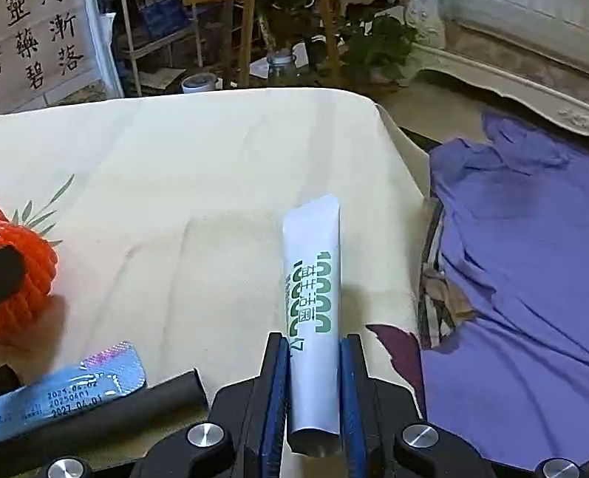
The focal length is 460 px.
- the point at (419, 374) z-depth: 0.144m
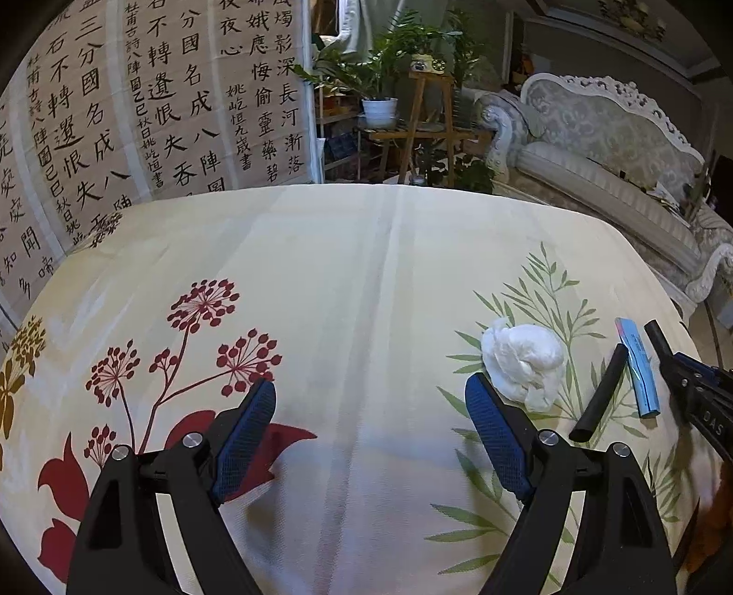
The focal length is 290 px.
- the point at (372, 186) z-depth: 0.304m
